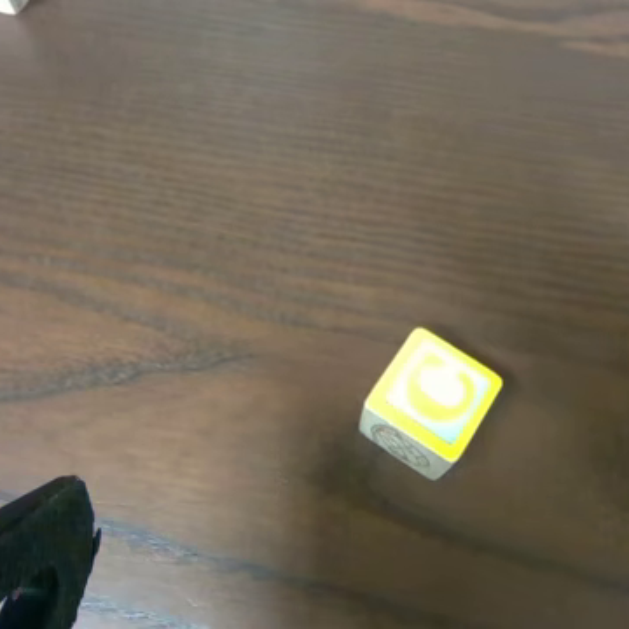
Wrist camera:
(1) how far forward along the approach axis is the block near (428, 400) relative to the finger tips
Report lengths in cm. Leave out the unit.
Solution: 6.2
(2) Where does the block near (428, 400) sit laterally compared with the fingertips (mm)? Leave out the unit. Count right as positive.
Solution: 19
